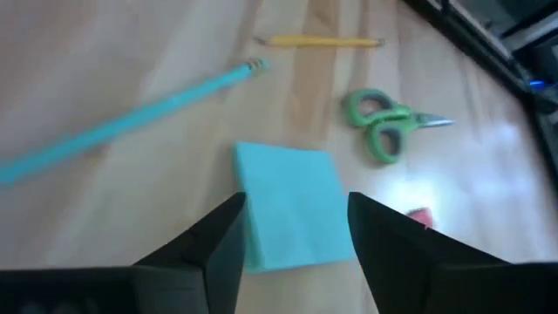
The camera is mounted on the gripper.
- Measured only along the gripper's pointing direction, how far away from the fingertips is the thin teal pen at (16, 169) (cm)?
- ~1.4 cm
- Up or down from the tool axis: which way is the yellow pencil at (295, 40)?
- Up
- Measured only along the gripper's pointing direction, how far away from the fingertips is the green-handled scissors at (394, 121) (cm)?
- ~17.2 cm
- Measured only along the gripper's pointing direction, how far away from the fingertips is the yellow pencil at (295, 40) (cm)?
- ~18.0 cm
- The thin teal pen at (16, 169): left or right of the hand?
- Left
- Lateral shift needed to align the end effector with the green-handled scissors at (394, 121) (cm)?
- 10.2 cm right
